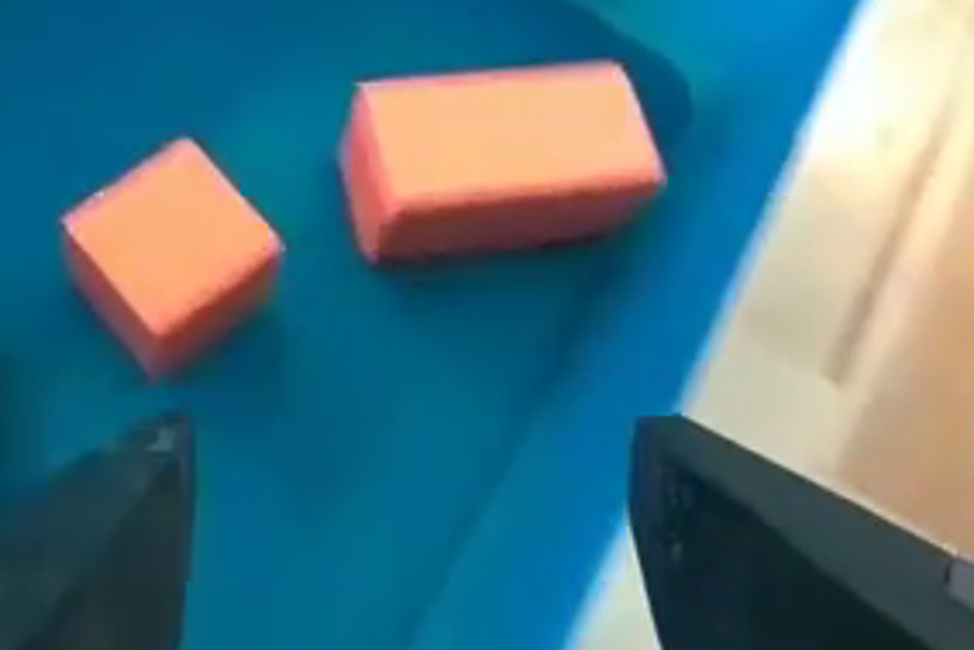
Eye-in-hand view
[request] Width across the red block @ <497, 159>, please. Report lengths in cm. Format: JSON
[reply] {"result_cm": 3.8}
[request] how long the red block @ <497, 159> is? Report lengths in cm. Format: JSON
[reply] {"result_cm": 6.5}
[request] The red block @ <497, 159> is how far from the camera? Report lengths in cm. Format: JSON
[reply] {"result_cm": 23.0}
